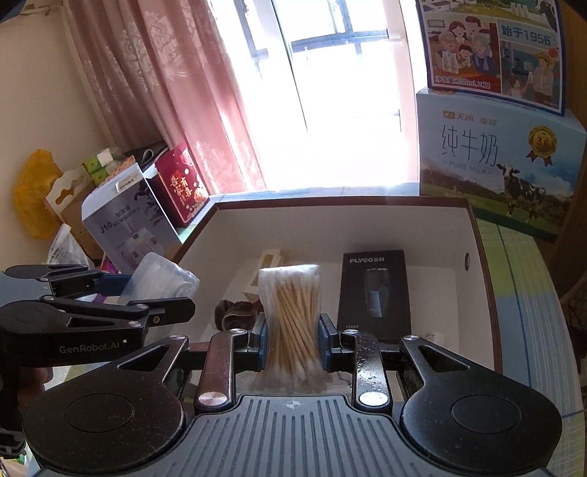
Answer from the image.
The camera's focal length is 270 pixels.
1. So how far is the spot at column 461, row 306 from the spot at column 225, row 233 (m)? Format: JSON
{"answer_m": 0.342}
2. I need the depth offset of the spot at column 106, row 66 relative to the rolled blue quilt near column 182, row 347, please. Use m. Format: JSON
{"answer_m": null}
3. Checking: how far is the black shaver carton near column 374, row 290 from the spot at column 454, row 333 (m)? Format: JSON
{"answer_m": 0.113}
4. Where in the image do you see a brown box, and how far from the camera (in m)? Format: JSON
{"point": [330, 206], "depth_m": 0.328}
